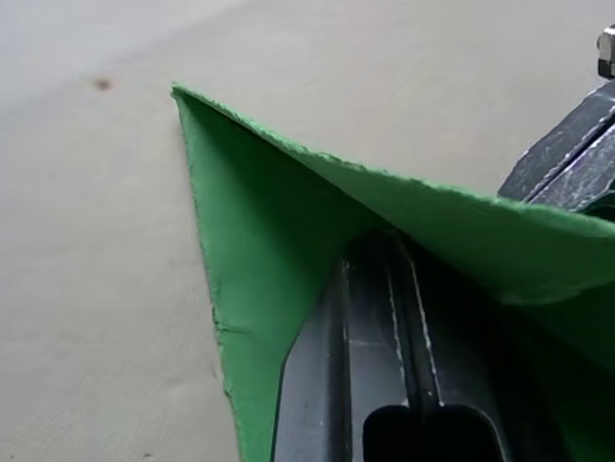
How far does point column 146, row 408 lie from the point of view of this shot? Measure in mm. A rough figure will do.

85 millimetres.

Can you tell how far point column 200, row 143 is from the camera? Measure in mm. A rough figure will do.

115 millimetres.

Depth of point column 165, row 267 from the viewer? Measure in mm. A rough figure will do.

99 millimetres.

